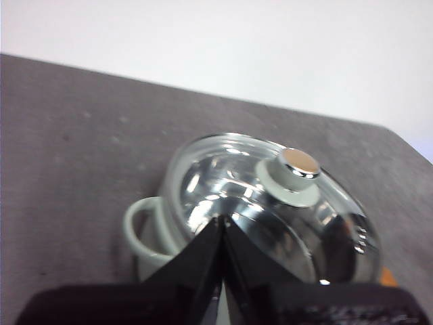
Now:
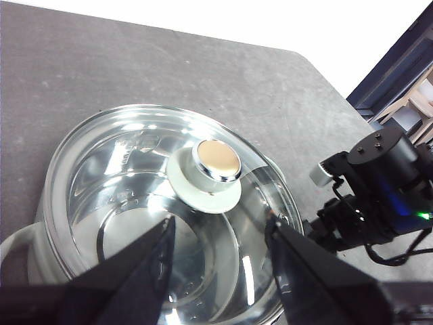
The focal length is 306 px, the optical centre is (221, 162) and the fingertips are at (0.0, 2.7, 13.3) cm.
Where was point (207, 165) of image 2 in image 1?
[290, 164]
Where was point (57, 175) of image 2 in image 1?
[176, 168]
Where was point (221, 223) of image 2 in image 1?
[293, 239]
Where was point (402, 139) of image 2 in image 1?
out of view
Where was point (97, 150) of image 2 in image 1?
[204, 165]
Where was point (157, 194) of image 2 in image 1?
[241, 214]
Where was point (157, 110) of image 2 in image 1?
[249, 140]
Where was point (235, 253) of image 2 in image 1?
[308, 262]
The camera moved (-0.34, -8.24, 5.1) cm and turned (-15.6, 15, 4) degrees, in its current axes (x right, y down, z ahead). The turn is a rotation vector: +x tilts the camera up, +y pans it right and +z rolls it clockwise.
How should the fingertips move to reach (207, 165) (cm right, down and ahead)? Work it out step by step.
Same point in image 1: (290, 164)
Lens distortion: small
With the camera's turn undone = (290, 164) rotated by (15.6, -15, -4) degrees = (206, 77)
Parallax in y = 77 - 165 = -88 px
Pixels from centre = 77 - 162 = -85 px
Depth = (focal length * move down - pixels from centre * move ahead) / parallax = (306 * (-8.24) - (-85) * 5.1) / (-88) = (-2521.44 - (-433.5)) / (-88) = -2087.94 / (-88) = 23.7 cm
Right of the camera = (x - centre x) * depth / focal length = (207 - 221) * 23.7 / 306 = -1.1 cm
Down from the camera = (y - centre y) * depth / focal length = (165 - 162) * 23.7 / 306 = 0.2 cm
Offset = (right, down, depth) - fingertips = (-1.1, 0.2, 23.7) - (0.0, 2.7, 13.3) = (-1.1, -2.5, 10.4) cm
Is that point where the fingertips would close? no
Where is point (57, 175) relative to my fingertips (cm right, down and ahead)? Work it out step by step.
Same point in image 1: (176, 168)
Lens distortion: small
With the camera's turn undone = (176, 168) rotated by (15.6, -15, -4) degrees = (83, 86)
Parallax in y = 86 - 175 = -89 px
Pixels from centre = 86 - 162 = -76 px
Depth = (focal length * move down - pixels from centre * move ahead) / parallax = (306 * (-8.24) - (-76) * 5.1) / (-89) = (-2521.44 - (-387.6)) / (-89) = -2133.84 / (-89) = 24.0 cm
Right of the camera = (x - centre x) * depth / focal length = (57 - 221) * 24.0 / 306 = -12.9 cm
Down from the camera = (y - centre y) * depth / focal length = (175 - 162) * 24.0 / 306 = 1.0 cm
Offset = (right, down, depth) - fingertips = (-12.9, 1.0, 24.0) - (0.0, 2.7, 13.3) = (-12.9, -1.7, 10.7) cm
Is that point where the fingertips would close? no
